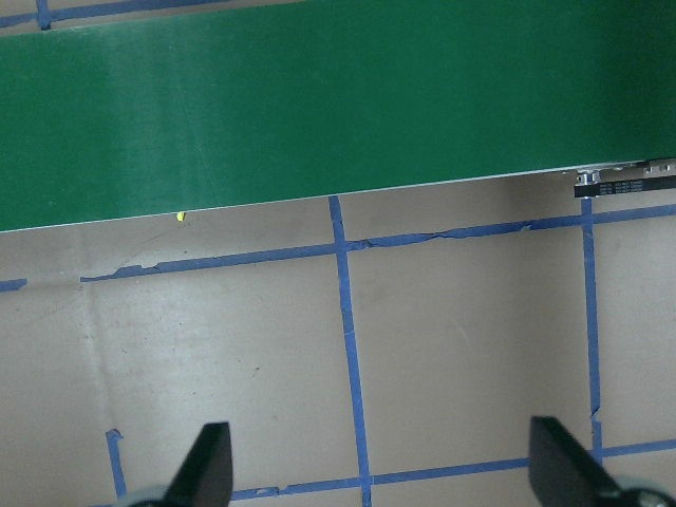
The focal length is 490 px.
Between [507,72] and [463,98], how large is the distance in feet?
0.13

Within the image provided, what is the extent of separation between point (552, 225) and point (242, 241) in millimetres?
298

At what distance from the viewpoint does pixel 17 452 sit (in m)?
0.49

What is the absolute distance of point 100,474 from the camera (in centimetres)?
49.1

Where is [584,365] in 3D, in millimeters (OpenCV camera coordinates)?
(242, 113, 487)

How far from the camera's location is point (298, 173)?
0.39 meters

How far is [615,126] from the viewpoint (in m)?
0.39

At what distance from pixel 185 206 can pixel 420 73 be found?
214mm

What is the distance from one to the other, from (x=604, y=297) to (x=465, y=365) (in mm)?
152

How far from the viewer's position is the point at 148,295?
0.47 meters

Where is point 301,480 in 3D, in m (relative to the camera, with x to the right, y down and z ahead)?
(-0.041, 0.231, 0.496)

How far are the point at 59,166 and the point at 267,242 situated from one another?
0.598 ft

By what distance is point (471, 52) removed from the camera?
1.257 feet

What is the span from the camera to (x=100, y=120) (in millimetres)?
384

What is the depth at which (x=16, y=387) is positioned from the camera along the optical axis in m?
0.48

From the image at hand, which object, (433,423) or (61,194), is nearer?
(61,194)

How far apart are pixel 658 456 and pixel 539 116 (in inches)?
14.87

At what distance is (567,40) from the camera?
38.4 cm

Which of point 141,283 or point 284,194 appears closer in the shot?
point 284,194

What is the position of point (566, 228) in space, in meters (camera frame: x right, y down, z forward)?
(0.216, -0.023, 0.471)
